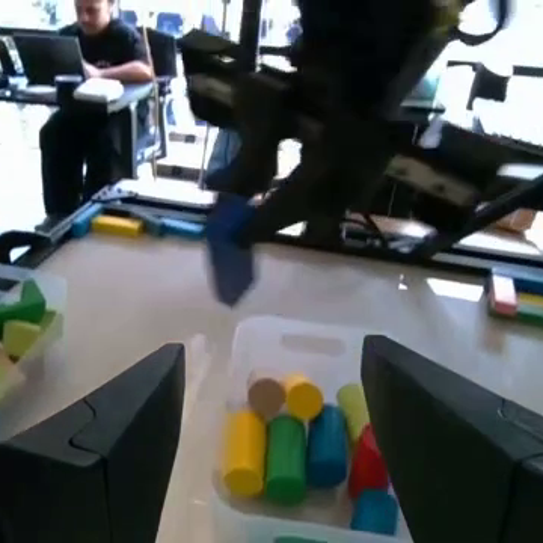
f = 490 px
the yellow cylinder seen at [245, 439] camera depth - 371 mm
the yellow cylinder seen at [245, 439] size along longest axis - 65 mm
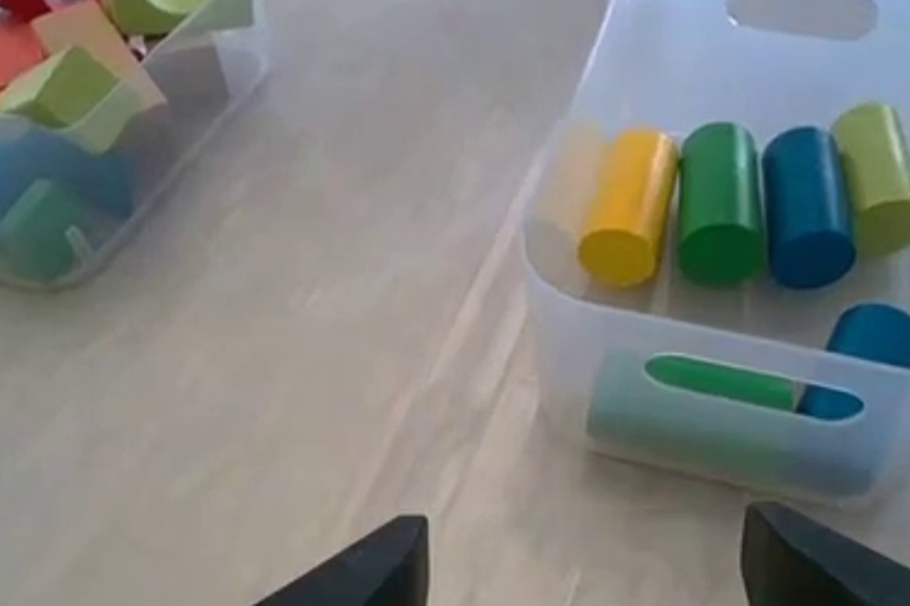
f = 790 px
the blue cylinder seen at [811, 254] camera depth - 284 mm
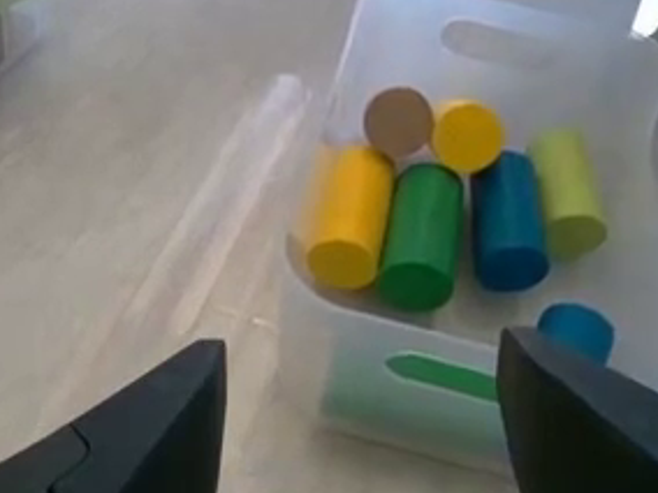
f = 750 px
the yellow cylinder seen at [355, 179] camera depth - 319 mm
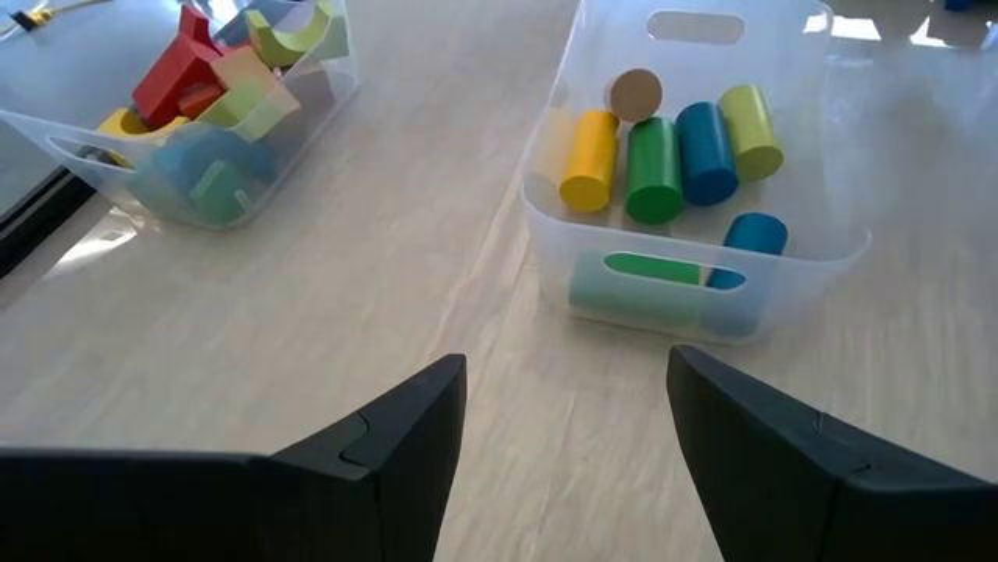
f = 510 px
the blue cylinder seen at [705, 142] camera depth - 288 mm
